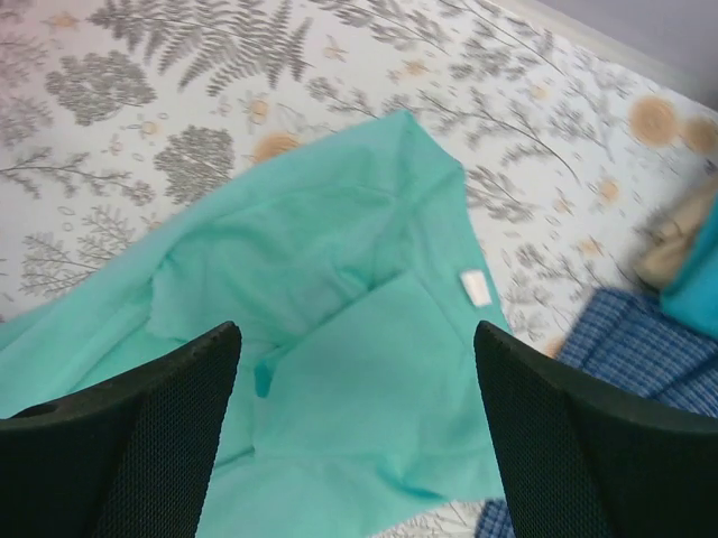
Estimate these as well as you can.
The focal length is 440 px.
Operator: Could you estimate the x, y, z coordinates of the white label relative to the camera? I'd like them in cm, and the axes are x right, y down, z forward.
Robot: (8.5, 0.4, 33.0)
